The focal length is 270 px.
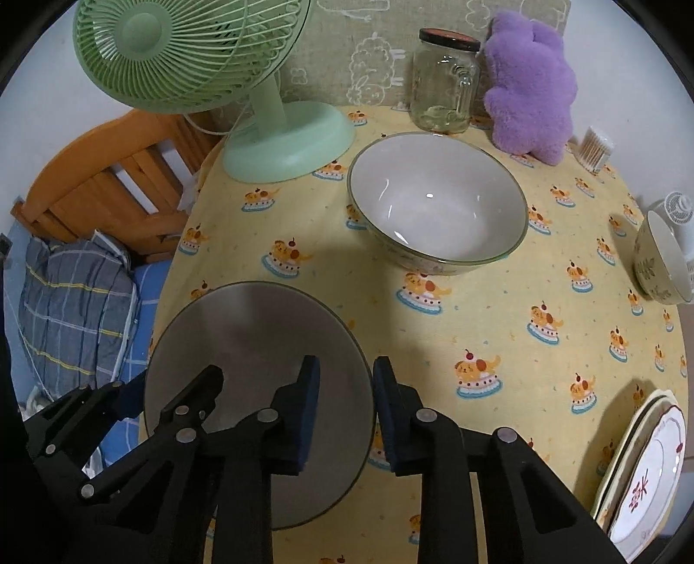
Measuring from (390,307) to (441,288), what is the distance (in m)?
0.045

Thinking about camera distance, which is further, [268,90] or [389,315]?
[268,90]

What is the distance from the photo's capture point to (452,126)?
269 mm

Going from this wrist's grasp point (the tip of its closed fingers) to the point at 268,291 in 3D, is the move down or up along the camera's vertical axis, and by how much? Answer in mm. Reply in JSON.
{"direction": "up", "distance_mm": 40}

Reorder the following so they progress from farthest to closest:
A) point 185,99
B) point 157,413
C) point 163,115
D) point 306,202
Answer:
point 163,115
point 306,202
point 185,99
point 157,413

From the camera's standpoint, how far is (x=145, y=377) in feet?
0.380

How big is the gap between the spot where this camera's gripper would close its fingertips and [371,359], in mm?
58

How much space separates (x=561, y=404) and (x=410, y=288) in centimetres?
16.6

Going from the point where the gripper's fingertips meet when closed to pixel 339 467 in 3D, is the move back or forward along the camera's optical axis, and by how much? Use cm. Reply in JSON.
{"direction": "back", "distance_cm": 2.9}

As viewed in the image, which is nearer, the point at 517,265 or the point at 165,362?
the point at 165,362

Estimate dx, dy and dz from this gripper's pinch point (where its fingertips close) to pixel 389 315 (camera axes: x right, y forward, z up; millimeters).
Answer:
(32, 66, 23)

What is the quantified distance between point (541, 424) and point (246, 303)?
229mm

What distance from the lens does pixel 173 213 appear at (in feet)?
1.709

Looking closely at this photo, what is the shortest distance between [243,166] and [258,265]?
139 mm

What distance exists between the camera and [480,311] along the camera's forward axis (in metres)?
0.191

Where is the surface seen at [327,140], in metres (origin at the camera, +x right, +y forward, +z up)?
(-0.020, 0.266, 0.178)

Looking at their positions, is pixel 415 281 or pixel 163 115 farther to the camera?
pixel 163 115

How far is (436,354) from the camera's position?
181 millimetres

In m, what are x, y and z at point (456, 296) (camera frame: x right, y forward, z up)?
(0.088, 0.197, 0.000)

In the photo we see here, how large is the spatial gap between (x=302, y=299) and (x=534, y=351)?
184mm

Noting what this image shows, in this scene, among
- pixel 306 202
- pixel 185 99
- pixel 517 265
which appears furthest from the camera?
pixel 306 202

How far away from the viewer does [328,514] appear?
14.0 centimetres

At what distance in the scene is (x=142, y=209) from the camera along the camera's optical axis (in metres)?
0.510

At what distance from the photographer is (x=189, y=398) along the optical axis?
0.341ft

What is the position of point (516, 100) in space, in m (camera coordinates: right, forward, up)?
(0.208, 0.205, 0.238)

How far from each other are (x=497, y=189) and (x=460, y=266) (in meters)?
0.089

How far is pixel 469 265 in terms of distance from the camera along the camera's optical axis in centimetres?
13.4
